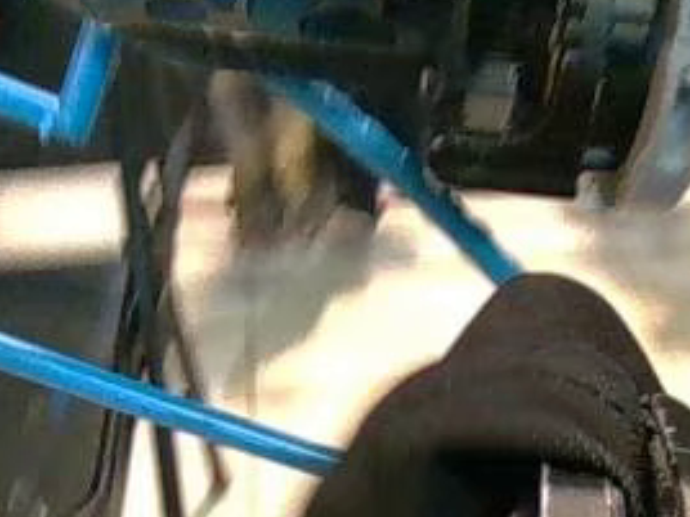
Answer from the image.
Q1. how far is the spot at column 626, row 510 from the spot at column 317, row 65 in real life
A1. 13.1 centimeters

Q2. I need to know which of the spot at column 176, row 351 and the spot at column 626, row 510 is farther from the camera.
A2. the spot at column 176, row 351

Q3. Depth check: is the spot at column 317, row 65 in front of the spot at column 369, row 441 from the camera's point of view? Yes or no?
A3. no

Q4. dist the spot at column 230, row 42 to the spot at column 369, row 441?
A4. 10.8 centimeters

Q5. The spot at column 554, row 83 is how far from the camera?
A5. 18.7 centimeters

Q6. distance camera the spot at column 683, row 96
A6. 18.3 centimeters

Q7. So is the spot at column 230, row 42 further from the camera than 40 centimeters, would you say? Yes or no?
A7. no

